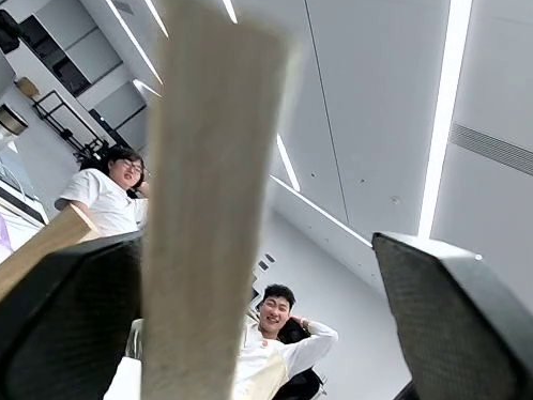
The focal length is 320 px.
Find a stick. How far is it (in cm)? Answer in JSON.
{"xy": [212, 132], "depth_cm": 6.2}
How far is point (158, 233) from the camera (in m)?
0.067
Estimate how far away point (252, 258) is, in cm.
7.2
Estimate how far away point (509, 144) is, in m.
1.933
